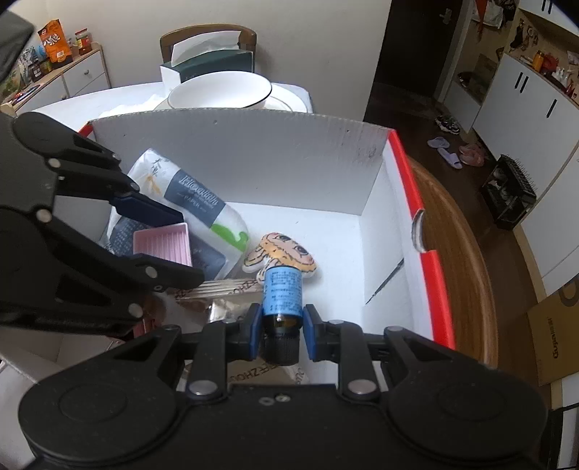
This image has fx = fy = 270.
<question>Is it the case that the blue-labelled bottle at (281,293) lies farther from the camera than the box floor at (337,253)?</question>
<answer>no</answer>
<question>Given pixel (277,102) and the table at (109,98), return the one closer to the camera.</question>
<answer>pixel (277,102)</answer>
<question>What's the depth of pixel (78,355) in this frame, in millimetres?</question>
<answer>170mm</answer>
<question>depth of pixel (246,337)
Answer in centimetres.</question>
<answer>9.7cm</answer>
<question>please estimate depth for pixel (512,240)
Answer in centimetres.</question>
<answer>128.6cm</answer>
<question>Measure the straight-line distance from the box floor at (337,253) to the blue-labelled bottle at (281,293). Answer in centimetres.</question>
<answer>11.9cm</answer>
